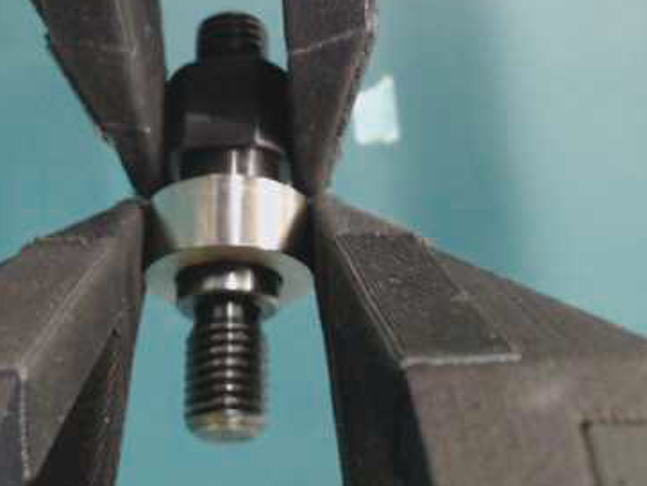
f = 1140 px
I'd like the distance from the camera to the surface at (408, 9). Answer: 32.1 centimeters
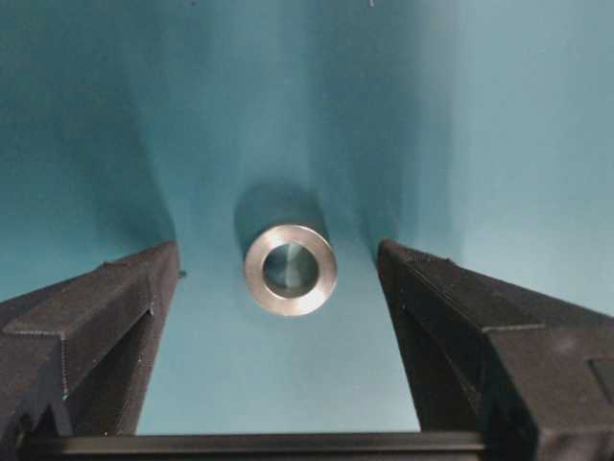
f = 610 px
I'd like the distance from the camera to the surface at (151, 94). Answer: 15.8 centimeters
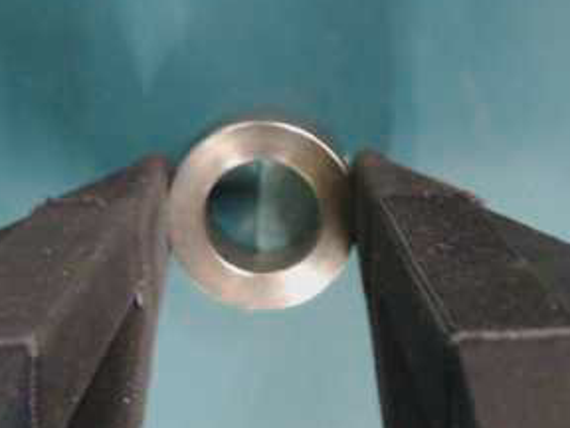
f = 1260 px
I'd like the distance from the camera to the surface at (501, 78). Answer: 16.2 centimeters
